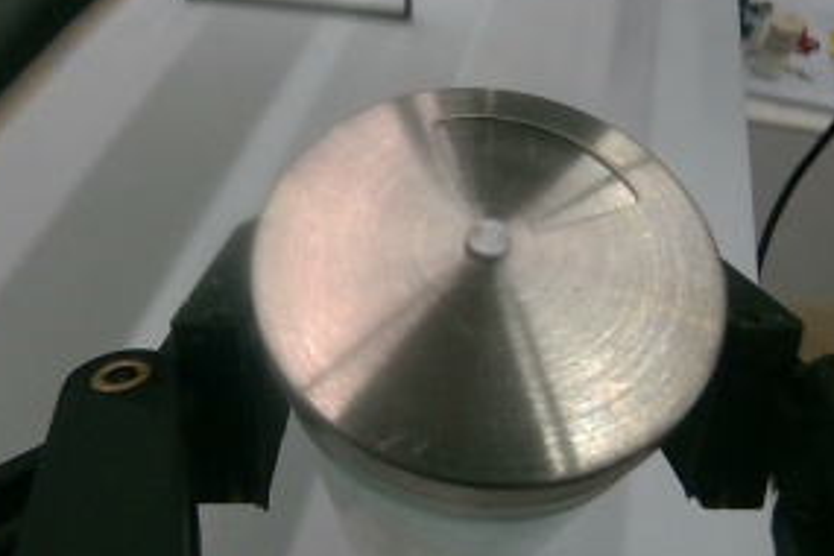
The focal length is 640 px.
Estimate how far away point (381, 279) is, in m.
0.07
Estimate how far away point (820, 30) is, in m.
1.38
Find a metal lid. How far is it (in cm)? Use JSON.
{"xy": [490, 279], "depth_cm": 7.4}
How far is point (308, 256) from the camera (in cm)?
7.7
